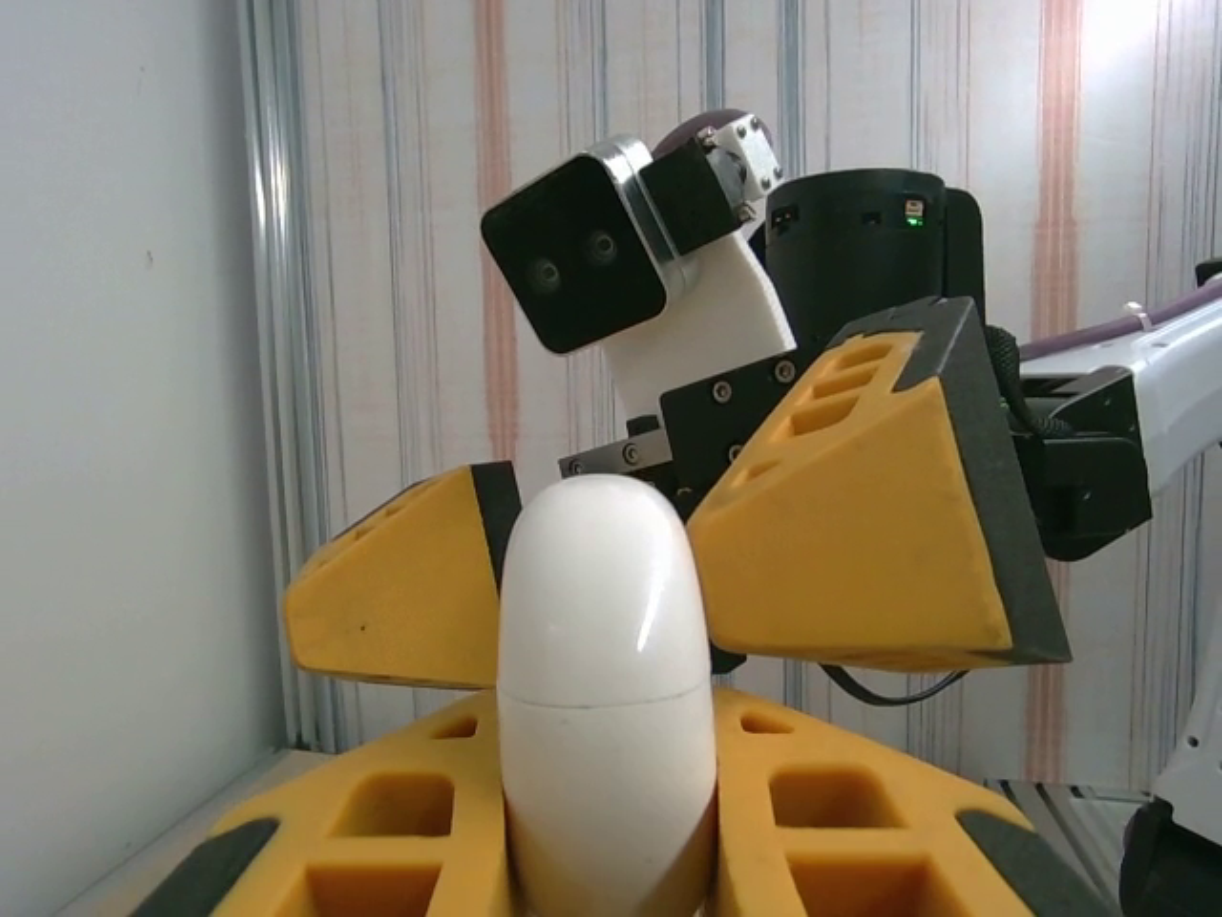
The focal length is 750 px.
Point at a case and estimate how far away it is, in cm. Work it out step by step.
Location: (606, 688)
Opposite edges: (498, 704), (711, 691)
Apparent size = √((711 - 498)² + (704 - 691)²) = 213 px
True size ≈ 2.0 cm
Distance from the camera = focal length × true size / apparent size = 750 × 2.0 / 213 = 7.0 cm
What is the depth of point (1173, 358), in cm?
29.3
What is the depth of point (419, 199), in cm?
79.4
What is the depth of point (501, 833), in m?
0.063
